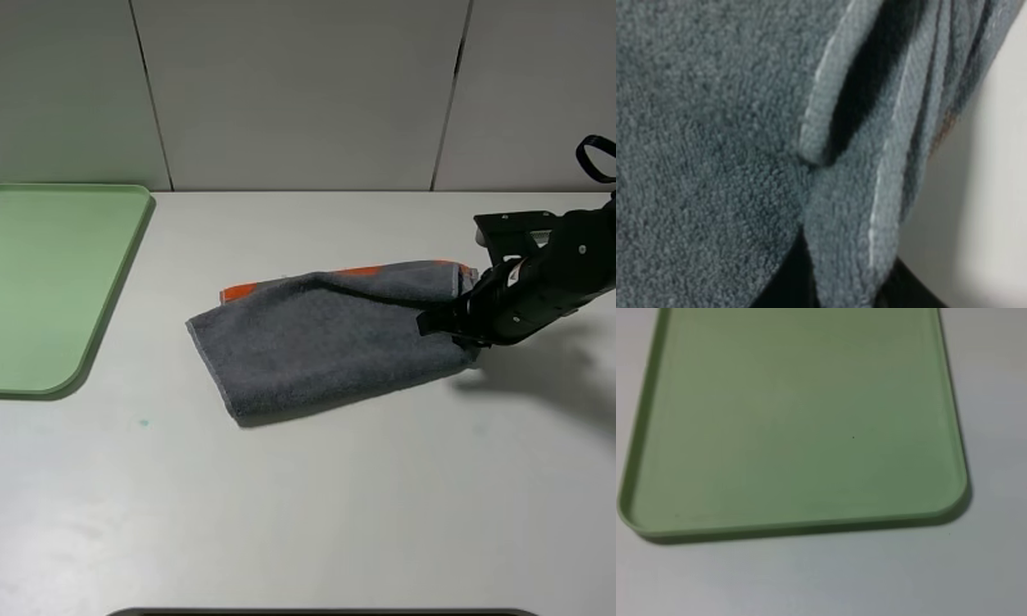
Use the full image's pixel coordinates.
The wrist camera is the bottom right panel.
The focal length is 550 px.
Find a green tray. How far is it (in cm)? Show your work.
Position in the image: (798, 416)
Edges: (634, 426), (959, 426)
Apparent size = 959 − 634 = 325 px
Physical size ≈ 27.5 cm
Distance from the camera = focal length × physical size ÷ apparent size = 550 × 27.5 ÷ 325 = 46.5 cm
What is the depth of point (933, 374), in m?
0.500
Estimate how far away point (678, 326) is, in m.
0.545
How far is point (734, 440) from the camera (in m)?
0.468
